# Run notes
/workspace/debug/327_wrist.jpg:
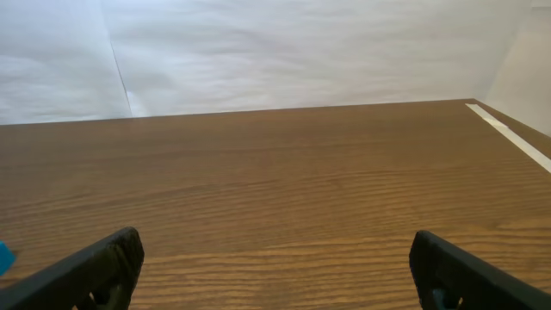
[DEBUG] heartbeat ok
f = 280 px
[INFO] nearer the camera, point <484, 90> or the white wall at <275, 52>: the white wall at <275, 52>
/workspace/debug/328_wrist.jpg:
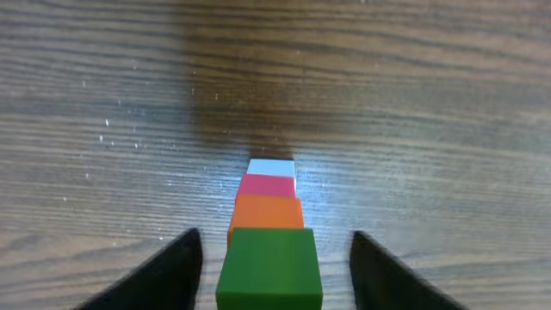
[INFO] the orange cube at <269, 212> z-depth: 4.1 inches
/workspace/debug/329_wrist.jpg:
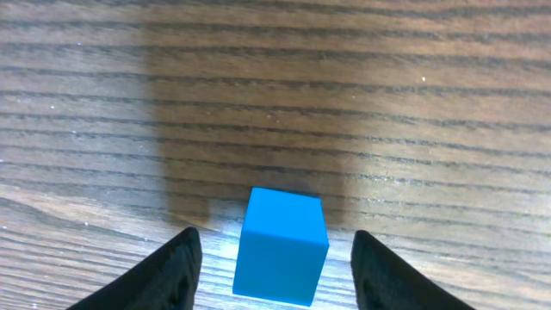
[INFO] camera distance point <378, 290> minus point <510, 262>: -1.1 inches
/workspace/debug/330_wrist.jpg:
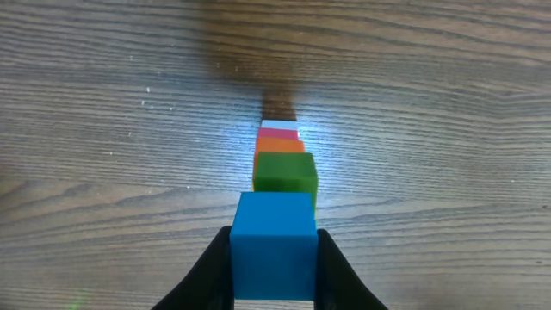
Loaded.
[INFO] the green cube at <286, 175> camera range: 4.5 inches
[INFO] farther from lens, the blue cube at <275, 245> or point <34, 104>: point <34, 104>
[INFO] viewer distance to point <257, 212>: 3.6 inches
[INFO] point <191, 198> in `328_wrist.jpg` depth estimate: 6.9 inches
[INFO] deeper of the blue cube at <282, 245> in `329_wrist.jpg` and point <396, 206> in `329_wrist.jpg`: point <396, 206> in `329_wrist.jpg`
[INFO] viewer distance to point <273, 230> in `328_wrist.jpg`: 3.5 inches
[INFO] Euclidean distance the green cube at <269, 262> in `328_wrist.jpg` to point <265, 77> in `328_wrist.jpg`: 4.0 inches
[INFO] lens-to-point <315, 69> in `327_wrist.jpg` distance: 23.5 inches
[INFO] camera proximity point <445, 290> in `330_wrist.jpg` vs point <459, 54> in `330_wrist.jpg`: point <459, 54> in `330_wrist.jpg`
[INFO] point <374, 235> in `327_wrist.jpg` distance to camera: 12.7 inches
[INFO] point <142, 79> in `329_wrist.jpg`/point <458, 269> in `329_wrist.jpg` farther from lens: point <458, 269> in `329_wrist.jpg`
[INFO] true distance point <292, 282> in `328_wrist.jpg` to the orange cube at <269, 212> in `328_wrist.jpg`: 1.5 inches
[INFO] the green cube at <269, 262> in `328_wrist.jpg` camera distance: 3.0 inches
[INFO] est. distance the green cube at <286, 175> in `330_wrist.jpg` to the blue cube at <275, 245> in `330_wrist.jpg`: 1.5 inches
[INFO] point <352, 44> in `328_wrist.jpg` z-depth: 5.6 inches
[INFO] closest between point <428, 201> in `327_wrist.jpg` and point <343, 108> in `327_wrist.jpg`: point <428, 201> in `327_wrist.jpg`
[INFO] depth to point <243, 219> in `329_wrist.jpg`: 4.3 inches
